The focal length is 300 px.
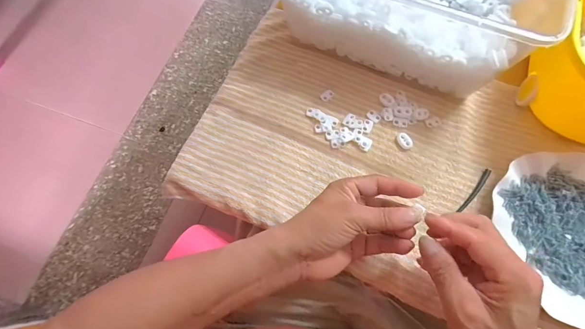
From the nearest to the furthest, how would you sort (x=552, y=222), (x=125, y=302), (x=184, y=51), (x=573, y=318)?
(x=125, y=302), (x=573, y=318), (x=552, y=222), (x=184, y=51)

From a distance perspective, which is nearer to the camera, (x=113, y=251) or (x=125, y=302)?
(x=125, y=302)

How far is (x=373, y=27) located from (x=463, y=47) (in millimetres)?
107

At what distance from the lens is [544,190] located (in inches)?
13.18

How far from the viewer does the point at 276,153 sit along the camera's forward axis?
38.6 cm

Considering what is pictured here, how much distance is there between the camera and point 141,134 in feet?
3.142

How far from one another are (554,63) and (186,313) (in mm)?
455

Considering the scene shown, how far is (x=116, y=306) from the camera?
0.271m

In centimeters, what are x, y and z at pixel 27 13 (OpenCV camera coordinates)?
(-96.6, -55.1, 111.4)

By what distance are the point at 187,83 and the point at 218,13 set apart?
0.319 metres

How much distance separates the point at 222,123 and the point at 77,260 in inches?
28.31

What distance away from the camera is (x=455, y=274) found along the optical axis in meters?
0.242

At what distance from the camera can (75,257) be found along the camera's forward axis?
2.731ft

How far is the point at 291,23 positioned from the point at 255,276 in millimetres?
314

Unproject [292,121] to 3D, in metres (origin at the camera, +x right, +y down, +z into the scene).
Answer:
(0.000, -0.057, 0.399)

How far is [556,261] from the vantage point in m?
0.322

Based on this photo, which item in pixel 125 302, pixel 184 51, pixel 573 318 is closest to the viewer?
pixel 125 302

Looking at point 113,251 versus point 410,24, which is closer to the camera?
point 410,24

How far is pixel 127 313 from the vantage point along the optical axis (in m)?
0.268

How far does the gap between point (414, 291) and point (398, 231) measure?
0.099 meters

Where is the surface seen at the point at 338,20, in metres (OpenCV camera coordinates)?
(0.054, -0.169, 0.350)

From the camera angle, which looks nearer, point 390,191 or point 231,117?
point 390,191

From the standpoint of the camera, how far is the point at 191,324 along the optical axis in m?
0.286
